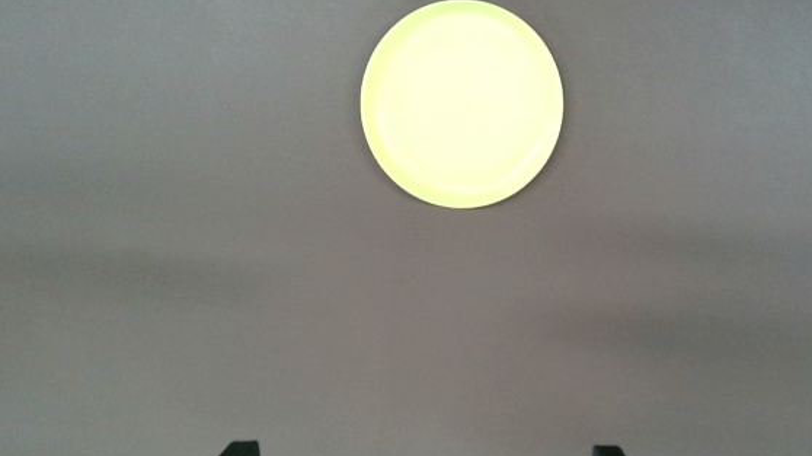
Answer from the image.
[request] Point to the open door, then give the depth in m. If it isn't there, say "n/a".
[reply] n/a
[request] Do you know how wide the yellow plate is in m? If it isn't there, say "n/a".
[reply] 0.186
